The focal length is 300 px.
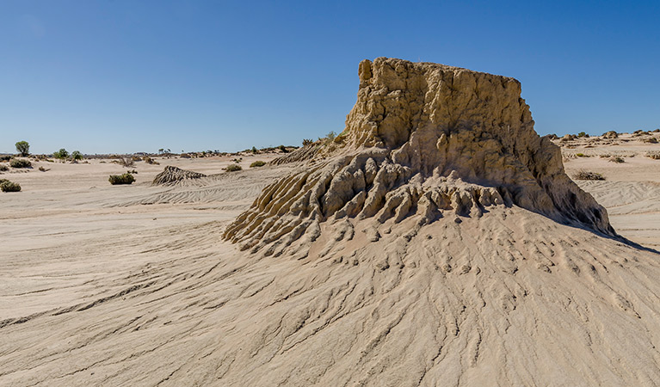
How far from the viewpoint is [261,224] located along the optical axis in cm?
587

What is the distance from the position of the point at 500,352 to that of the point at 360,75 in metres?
5.99

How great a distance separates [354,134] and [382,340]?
15.0 feet

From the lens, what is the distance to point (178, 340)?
11.2 ft

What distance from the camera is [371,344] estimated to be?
3148mm

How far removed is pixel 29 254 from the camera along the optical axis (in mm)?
6465

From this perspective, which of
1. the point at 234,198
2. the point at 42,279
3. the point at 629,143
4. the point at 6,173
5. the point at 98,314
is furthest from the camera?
the point at 629,143

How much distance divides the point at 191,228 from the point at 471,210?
273 inches

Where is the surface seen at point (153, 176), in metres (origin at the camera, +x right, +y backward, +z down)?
(-15.74, -26.41, -1.50)

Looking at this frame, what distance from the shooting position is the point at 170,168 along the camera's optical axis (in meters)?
21.4

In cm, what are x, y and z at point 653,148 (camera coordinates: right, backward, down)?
(2867, -2623, -400)

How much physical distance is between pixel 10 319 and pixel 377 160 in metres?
6.07

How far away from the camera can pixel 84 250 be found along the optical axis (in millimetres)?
6598

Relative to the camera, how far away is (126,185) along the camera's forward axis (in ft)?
67.9

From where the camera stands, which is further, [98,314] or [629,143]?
[629,143]

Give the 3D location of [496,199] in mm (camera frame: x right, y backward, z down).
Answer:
(2879, -5105, 111)

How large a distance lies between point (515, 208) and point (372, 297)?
10.1 feet

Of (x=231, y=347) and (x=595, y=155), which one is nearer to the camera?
(x=231, y=347)

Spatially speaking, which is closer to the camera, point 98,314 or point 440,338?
point 440,338

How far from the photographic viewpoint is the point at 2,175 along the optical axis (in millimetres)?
23453

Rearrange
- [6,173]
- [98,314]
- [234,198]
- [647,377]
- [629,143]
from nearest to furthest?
1. [647,377]
2. [98,314]
3. [234,198]
4. [6,173]
5. [629,143]

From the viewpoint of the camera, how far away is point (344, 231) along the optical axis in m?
4.88

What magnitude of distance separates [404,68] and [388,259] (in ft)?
13.3
